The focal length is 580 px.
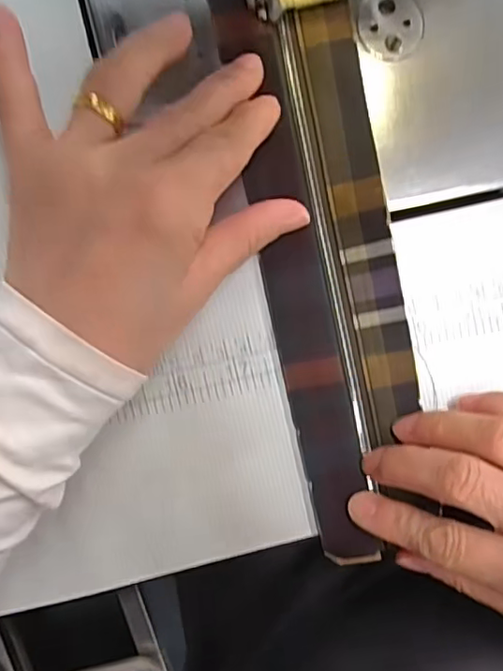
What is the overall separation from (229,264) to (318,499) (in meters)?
0.101

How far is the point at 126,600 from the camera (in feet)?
2.674

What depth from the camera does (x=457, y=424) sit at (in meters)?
0.208

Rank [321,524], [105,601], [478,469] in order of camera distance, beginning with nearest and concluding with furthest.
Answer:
[478,469] → [321,524] → [105,601]

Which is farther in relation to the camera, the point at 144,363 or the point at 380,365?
the point at 380,365

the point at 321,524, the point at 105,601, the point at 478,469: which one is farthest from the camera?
the point at 105,601

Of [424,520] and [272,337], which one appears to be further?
[272,337]

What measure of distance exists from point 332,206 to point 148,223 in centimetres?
8.7

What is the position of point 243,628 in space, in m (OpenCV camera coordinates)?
(-0.007, 0.201, 0.378)

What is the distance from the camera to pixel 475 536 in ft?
0.642

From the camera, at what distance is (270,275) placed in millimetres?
242

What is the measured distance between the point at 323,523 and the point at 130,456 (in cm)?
8.4

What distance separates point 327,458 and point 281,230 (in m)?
0.092

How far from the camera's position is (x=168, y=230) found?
187 millimetres

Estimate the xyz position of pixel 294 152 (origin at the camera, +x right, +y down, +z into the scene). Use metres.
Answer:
(0.018, -0.071, 0.243)

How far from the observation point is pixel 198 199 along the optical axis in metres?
0.194

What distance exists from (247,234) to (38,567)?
15.8 centimetres

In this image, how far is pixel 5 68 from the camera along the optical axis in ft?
0.679

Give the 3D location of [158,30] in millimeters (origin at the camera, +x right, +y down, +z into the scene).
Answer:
(-31, -103, 222)

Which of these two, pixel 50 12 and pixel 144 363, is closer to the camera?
pixel 144 363

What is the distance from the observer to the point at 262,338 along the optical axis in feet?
0.792

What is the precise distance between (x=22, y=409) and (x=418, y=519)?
14.5cm

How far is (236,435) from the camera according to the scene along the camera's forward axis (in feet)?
0.786
